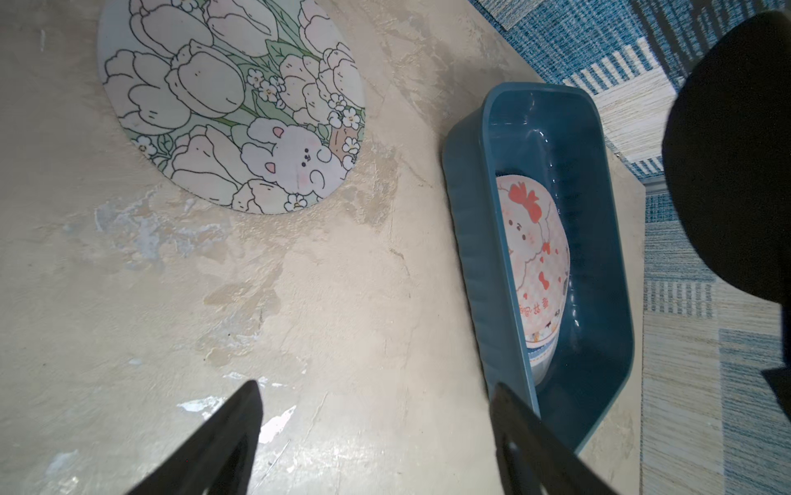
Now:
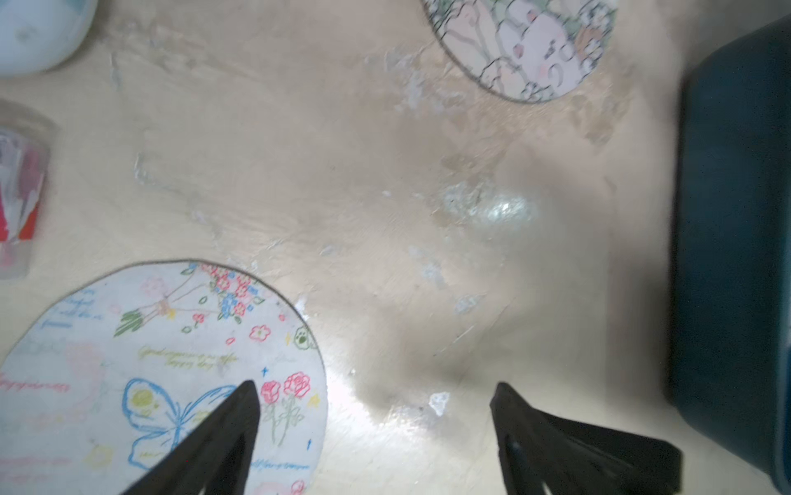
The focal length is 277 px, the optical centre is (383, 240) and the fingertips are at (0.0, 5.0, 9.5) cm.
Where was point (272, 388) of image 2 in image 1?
out of view
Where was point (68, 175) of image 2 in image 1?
out of view
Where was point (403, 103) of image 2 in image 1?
[135, 258]
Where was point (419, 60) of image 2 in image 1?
[147, 206]
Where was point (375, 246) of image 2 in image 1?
[135, 424]
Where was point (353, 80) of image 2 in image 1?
[51, 254]
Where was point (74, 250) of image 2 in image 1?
out of view
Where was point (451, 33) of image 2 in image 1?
[183, 169]
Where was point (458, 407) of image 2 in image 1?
out of view
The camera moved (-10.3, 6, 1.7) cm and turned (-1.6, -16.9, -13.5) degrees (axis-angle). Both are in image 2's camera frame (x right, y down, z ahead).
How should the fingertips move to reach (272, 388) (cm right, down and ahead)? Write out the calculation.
Same point in image 1: out of view, so can't triangulate
Depth ≈ 17.0 cm
Right of the camera ≈ -6.8 cm
Down from the camera ≈ 8.5 cm
From the fingertips = (right, down, depth) - fingertips = (-6.8, 8.5, 17.0) - (0.0, 5.0, 9.5) = (-6.8, 3.5, 7.5) cm
Would the fingertips close on that exact spot? no
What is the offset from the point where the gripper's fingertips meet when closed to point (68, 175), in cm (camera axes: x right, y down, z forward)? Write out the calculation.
Same point in image 1: out of view, so can't triangulate
Depth ≈ 13.9 cm
Right of the camera ≈ -15.9 cm
Down from the camera ≈ -3.1 cm
From the fingertips = (right, down, depth) - fingertips = (-15.9, -3.1, 13.9) - (0.0, 5.0, 9.5) = (-15.9, -8.1, 4.4) cm
Would the fingertips close on that exact spot? no
